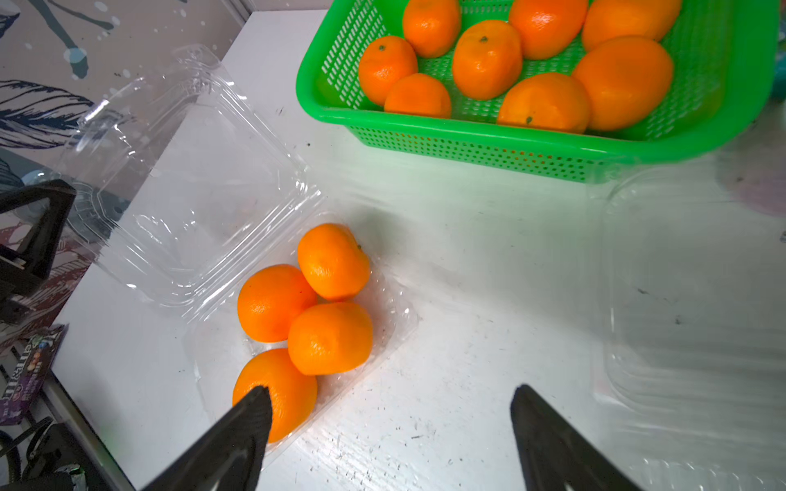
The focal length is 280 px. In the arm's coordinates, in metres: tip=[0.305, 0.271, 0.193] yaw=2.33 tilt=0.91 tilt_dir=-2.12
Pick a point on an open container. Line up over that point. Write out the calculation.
Open container: pixel (395, 317)
Where the gripper would land: (454, 380)
Error right in the image ≈ -0.056 m
Error up in the image ≈ 0.054 m
Image right, in the arm's axes = (cos(yaw), sin(yaw)) = (cos(2.33), sin(2.33)) = (-0.688, 0.725)
Image up, in the arm's axes = (-sin(yaw), cos(yaw)) = (-0.725, -0.688)
Move = error right × image right + error up × image up = -0.056 × (-0.688, 0.725) + 0.054 × (-0.725, -0.688) = (-0.001, -0.078) m
Goal = tip + move = (0.305, 0.271) + (-0.001, -0.078) = (0.304, 0.193) m
Distance to move = √((-0.001)² + (-0.078)²) = 0.078 m
Already lined up (within 0.02 m)? 0.078 ≥ 0.02, so no
